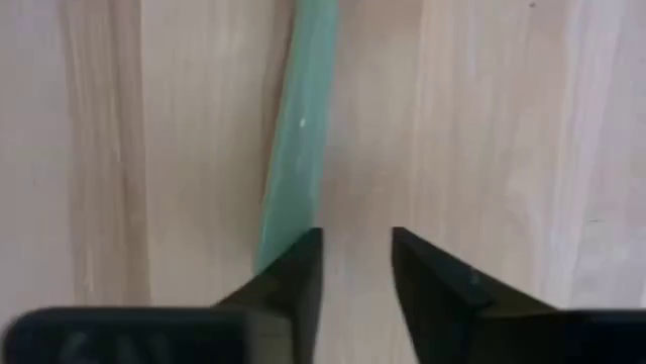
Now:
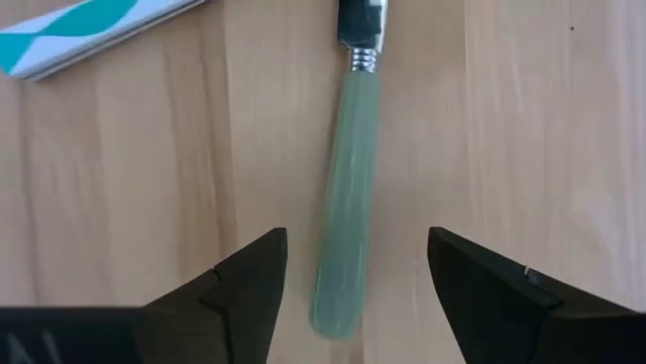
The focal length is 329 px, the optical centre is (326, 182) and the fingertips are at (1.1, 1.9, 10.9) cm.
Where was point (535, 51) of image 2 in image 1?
[493, 23]
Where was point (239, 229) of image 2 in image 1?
[148, 197]
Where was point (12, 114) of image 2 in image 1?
out of view
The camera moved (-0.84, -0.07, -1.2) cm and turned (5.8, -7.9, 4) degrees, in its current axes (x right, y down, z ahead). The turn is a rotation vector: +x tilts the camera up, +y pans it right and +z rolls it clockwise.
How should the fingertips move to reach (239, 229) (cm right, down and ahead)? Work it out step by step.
Same point in image 1: (148, 197)
Lens distortion: small
With the camera's turn undone = (148, 197) rotated by (-5.8, 7.9, -4) degrees = (204, 239)
Disparity in x = 204 - 239 = -35 px
Pixels from centre = 204 - 326 = -122 px
Depth = (focal length * move right - pixels from centre * move ahead) / disparity = (329 * (-0.84) - (-122) * (-1.2)) / (-35) = (-276.36 - 146.4) / (-35) = -422.76 / (-35) = 12.1 cm
Right of the camera = (x - centre x) * depth / focal length = (239 - 326) * 12.1 / 329 = -3.2 cm
Down from the camera = (y - centre y) * depth / focal length = (229 - 182) * 12.1 / 329 = 1.7 cm
From the fingertips = (right, down, depth) - fingertips = (-3.2, 1.7, 12.1) - (1.1, 1.9, 10.9) = (-4.3, -0.2, 1.2) cm
Would the fingertips close on that exact spot? maybe
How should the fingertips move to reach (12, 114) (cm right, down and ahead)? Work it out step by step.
Same point in image 1: out of view, so can't triangulate
Depth by eye ~ 11.3 cm
Right of the camera = (x - centre x) * depth / focal length = (12 - 326) * 11.3 / 329 = -10.8 cm
Down from the camera = (y - centre y) * depth / focal length = (114 - 182) * 11.3 / 329 = -2.3 cm
From the fingertips = (right, down, depth) - fingertips = (-10.8, -2.3, 11.3) - (1.1, 1.9, 10.9) = (-11.9, -4.2, 0.4) cm
Would the fingertips close on that exact spot? no
